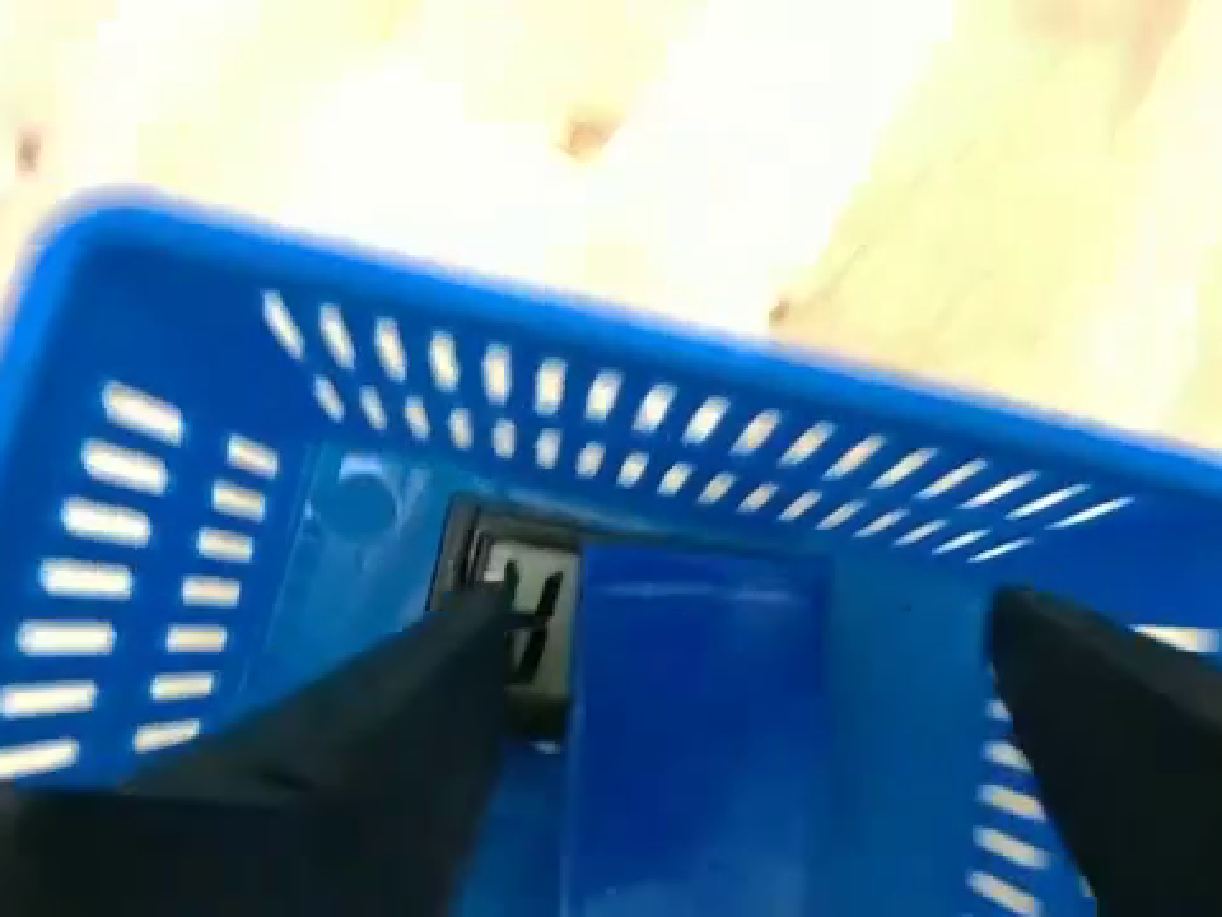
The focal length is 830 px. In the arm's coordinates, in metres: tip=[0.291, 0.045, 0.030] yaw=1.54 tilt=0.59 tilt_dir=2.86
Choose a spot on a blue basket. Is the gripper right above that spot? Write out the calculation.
Blue basket: at (184, 459)
Where the gripper would land: (708, 617)
Error right in the picture ≈ -0.079 m
Error up in the picture ≈ 0.022 m
Picture right, in the arm's axes = (cos(yaw), sin(yaw)) = (cos(1.54), sin(1.54)) = (0.031, 1.000)
Picture up, in the arm's axes = (-sin(yaw), cos(yaw)) = (-1.000, 0.031)
Move = error right · picture right + error up · picture up = -0.079 · (0.031, 1.000) + 0.022 · (-1.000, 0.031) = (-0.024, -0.078) m
New position = tip + move = (0.291, 0.045) + (-0.024, -0.078) = (0.267, -0.033) m
Length of the move = √((-0.024)² + (-0.078)²) = 0.082 m
Lined up (within 0.02 m)? 0.082 ≥ 0.02, so no
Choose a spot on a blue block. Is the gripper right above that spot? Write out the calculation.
Blue block: at (709, 739)
Where the gripper would land: (708, 617)
Error right in the picture ≈ 0.000 m
Error up in the picture ≈ -0.020 m
Picture right, in the arm's axes = (cos(yaw), sin(yaw)) = (cos(1.54), sin(1.54)) = (0.031, 1.000)
Picture up, in the arm's axes = (-sin(yaw), cos(yaw)) = (-1.000, 0.031)
Move = error right · picture right + error up · picture up = 0.000 · (0.031, 1.000) + (-0.020) · (-1.000, 0.031) = (0.020, -0.001) m
New position = tip + move = (0.291, 0.045) + (0.020, -0.001) = (0.311, 0.044) m
Length of the move = √(0.020² + (-0.001)²) = 0.02002 m
Lined up (within 0.02 m)? 0.02002 ≥ 0.02, so no
